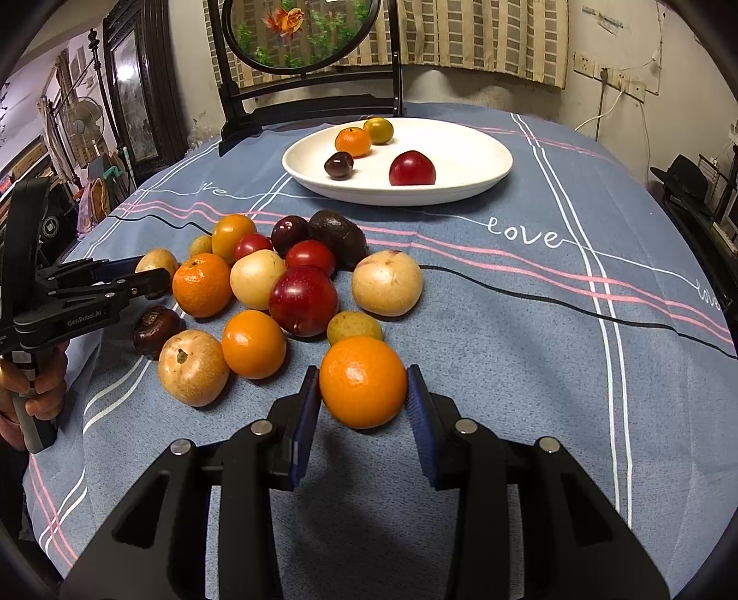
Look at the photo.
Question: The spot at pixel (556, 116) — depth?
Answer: ~0.704 meters

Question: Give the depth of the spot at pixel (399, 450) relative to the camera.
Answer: ~0.113 meters

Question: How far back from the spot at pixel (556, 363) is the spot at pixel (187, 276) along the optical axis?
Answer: ~0.031 meters

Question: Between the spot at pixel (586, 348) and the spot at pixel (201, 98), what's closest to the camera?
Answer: The spot at pixel (586, 348)

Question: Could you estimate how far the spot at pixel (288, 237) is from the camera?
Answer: ~0.198 meters

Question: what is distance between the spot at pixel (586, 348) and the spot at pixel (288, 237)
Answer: ~0.214 meters

